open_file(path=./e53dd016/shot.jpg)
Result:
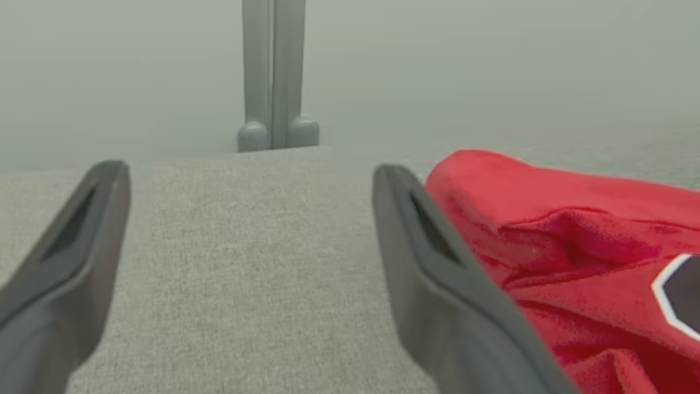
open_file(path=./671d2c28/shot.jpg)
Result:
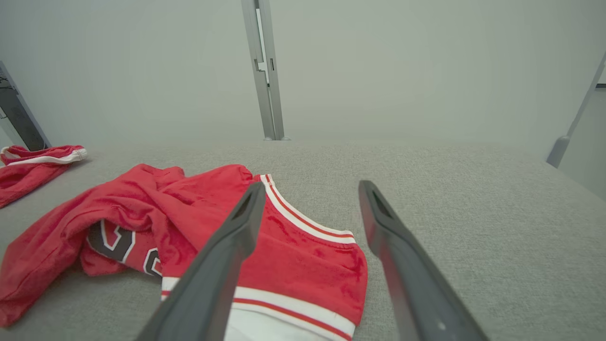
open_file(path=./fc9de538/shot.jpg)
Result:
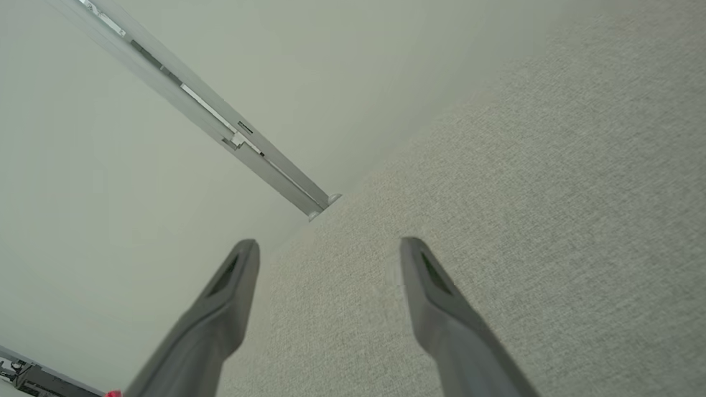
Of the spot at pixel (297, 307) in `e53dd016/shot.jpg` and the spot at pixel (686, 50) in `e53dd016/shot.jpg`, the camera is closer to the spot at pixel (297, 307) in `e53dd016/shot.jpg`.
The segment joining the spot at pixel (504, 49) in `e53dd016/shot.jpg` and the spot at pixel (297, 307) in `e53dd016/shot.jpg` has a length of 622 millimeters.
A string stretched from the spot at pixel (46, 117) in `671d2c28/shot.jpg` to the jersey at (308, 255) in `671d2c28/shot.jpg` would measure 1296 millimeters.
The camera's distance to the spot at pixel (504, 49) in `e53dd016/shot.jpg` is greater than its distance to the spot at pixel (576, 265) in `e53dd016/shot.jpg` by 575 millimeters.
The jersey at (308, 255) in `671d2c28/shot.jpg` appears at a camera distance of 206 millimeters.
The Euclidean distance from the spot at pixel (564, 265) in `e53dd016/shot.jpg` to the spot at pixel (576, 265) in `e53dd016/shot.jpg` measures 4 millimeters.
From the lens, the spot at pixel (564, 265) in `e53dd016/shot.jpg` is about 246 millimeters away.
